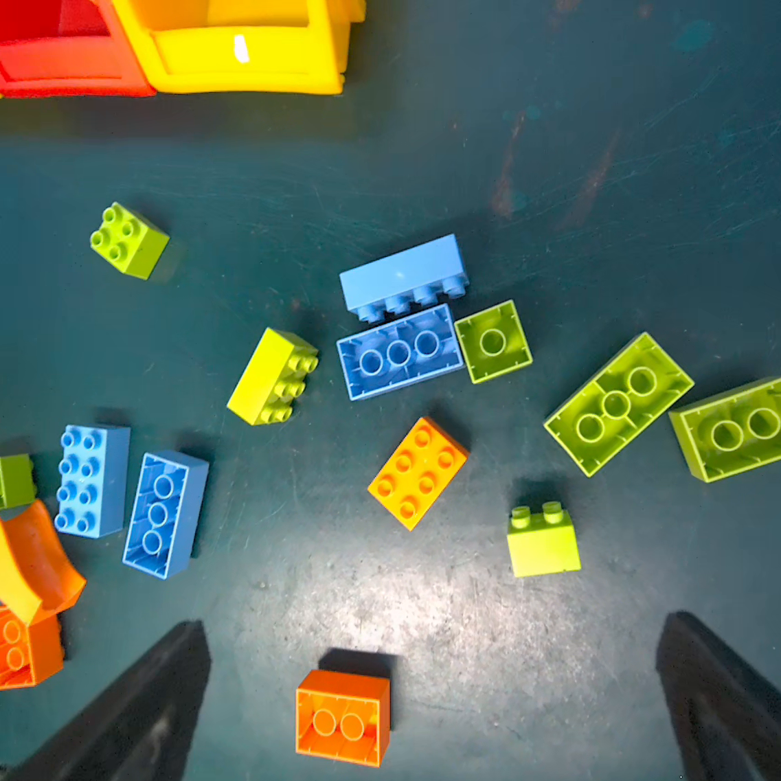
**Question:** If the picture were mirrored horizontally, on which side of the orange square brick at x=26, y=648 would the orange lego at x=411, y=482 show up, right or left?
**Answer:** left

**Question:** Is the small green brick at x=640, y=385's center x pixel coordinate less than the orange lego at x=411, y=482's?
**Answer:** no

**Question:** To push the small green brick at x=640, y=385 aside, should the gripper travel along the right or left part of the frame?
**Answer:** right

